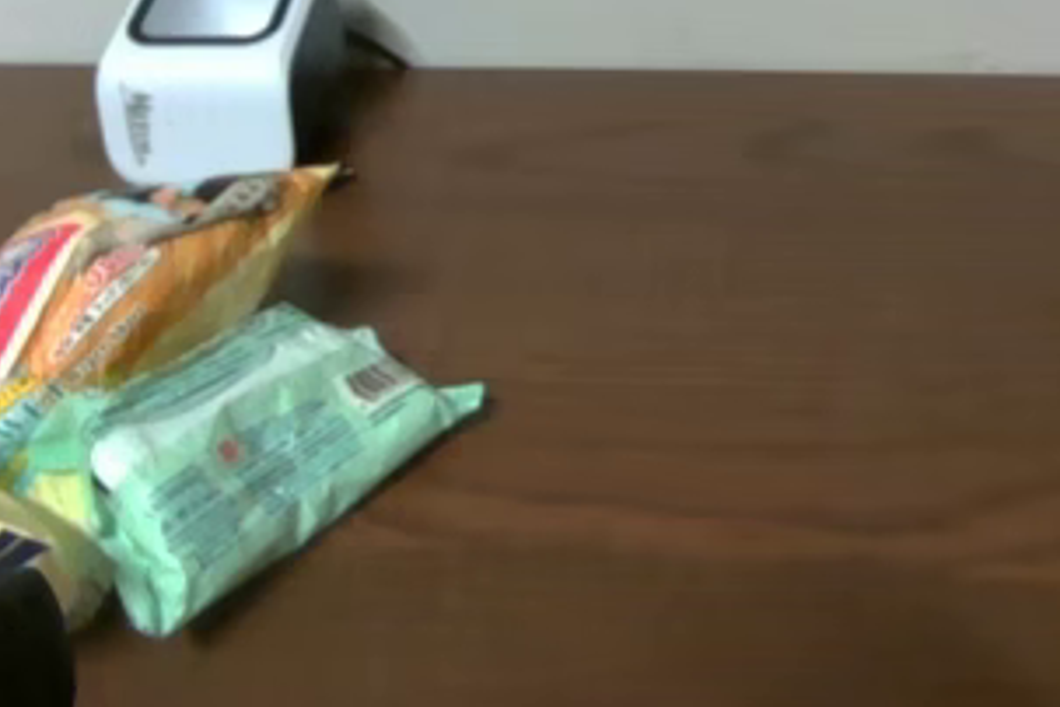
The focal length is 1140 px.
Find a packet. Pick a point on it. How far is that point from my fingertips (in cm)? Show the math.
Where the fingertips would meet: at (617, 664), depth: about 9.5 cm
Packet: at (236, 446), depth: about 31.2 cm
Forward = object depth - fingertip depth = 31.2 - 9.5 = 21.7 cm
Right of the fingertips: about -10.5 cm
Down from the fingertips: about 2.0 cm
Straight-line distance = sqrt(forward^2 + right^2 + down^2) = sqrt(21.7^2 + (-10.5)^2 + 2.0^2) = 24.2 cm
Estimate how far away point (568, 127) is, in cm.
55.4
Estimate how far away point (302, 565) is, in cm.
31.9
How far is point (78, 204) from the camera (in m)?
0.35
